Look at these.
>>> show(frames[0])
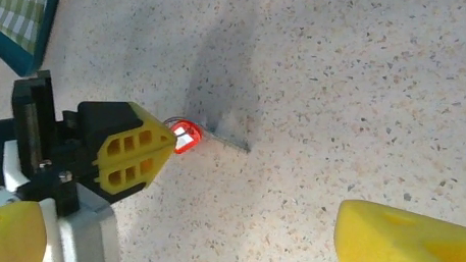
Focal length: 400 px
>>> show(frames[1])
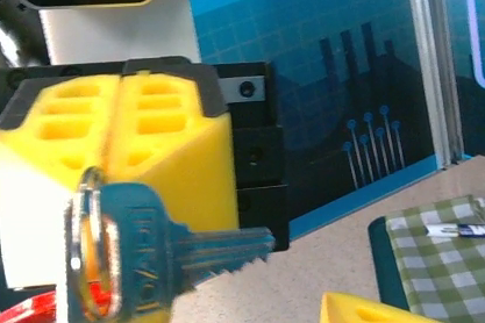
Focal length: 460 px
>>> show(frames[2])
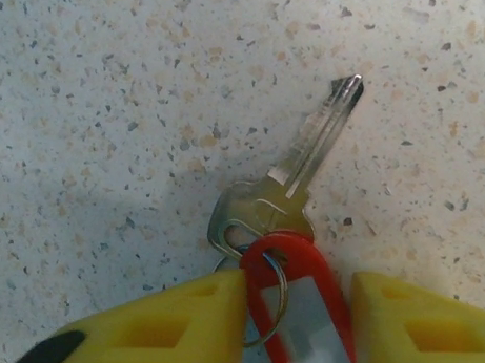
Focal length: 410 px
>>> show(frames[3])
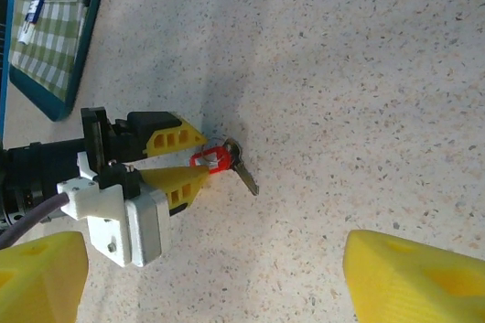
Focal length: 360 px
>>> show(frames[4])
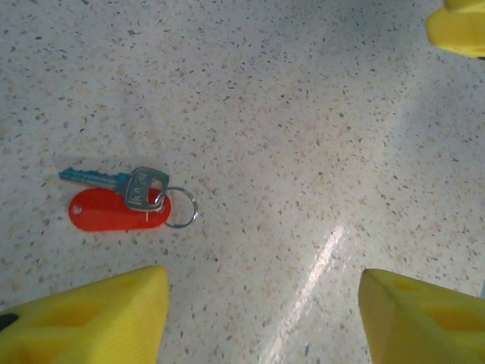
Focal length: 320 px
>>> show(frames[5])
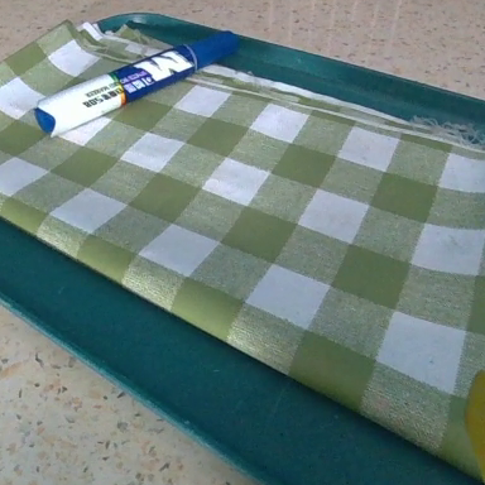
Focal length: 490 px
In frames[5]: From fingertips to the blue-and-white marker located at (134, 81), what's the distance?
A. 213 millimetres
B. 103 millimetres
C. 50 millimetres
A

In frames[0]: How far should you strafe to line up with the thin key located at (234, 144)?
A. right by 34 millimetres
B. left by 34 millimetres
A

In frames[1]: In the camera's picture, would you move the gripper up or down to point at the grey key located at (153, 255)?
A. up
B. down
A

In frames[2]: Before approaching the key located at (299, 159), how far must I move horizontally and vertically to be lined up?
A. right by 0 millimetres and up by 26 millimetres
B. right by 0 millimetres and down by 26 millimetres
A

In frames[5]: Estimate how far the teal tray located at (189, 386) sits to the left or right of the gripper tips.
left by 10 millimetres

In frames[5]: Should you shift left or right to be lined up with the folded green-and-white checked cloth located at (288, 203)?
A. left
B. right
B

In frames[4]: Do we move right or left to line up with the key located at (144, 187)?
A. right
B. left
B

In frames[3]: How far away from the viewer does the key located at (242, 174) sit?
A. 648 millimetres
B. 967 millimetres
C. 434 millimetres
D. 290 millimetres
D

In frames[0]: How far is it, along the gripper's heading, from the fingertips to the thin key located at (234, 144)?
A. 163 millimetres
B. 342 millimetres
A

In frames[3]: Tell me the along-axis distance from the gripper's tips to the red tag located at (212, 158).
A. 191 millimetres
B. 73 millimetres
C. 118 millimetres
A

